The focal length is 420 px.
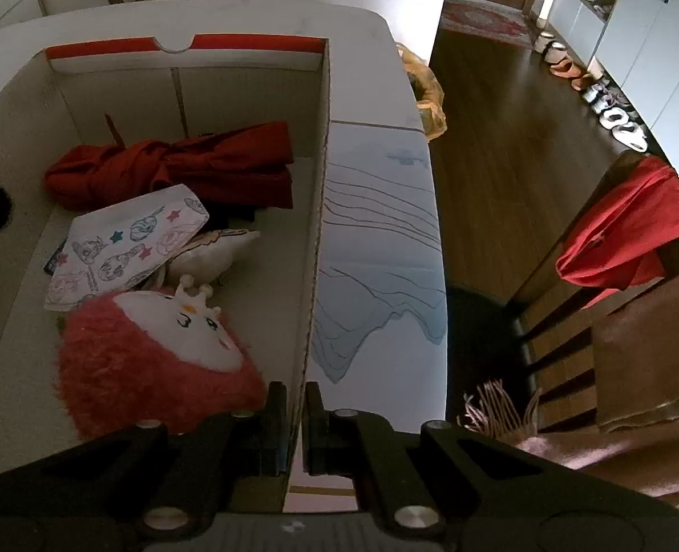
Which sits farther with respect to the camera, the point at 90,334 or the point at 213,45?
the point at 213,45

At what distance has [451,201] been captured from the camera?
1324mm

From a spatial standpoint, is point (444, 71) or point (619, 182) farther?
point (444, 71)

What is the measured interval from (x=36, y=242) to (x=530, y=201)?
1.445m

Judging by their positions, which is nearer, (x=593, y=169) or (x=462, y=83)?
(x=593, y=169)

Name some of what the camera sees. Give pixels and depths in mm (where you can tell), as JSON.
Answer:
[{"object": "folded red garment", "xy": [181, 166], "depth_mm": 236}, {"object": "small white plush", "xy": [218, 252], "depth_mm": 218}, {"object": "cardboard box", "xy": [316, 229]}, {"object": "white table", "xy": [376, 80], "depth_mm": 391}, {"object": "pink plush toy", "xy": [148, 360], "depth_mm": 142}]

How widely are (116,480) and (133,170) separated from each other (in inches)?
8.70

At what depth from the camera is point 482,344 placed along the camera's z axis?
61.4cm

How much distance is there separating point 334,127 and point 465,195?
109.1cm

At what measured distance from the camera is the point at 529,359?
0.603 m

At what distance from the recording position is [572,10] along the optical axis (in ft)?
6.345

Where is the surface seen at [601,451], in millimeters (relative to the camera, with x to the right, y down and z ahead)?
(280, 177, 359)

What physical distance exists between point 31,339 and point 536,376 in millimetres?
627

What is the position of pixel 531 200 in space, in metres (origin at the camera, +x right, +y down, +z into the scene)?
(0.673, -0.263, 1.370)

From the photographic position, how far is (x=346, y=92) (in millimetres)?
374

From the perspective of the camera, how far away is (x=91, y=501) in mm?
49

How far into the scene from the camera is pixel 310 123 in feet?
0.938

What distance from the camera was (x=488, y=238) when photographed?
125.6cm
